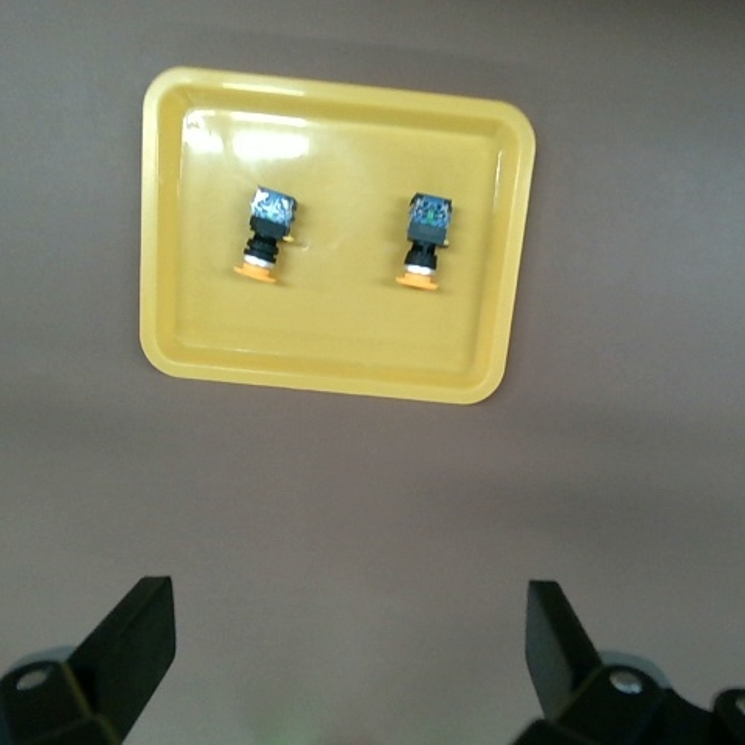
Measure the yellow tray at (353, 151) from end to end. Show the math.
True size ~ 33.4 cm
Edge pixels: (142, 218), (519, 256)
Size in pixels = sqrt((519 - 142)**2 + (256 - 218)**2) = 379 px
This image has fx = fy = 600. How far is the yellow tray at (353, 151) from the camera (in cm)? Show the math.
Distance from the camera = focal length * true size / size in pixels = 600 * 33.4 / 379 = 52.9 cm
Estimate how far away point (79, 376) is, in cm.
57.9
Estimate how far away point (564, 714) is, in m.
0.10
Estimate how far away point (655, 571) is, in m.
0.62
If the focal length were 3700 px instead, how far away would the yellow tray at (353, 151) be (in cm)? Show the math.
Distance from the camera = focal length * true size / size in pixels = 3700 * 33.4 / 379 = 326.1 cm
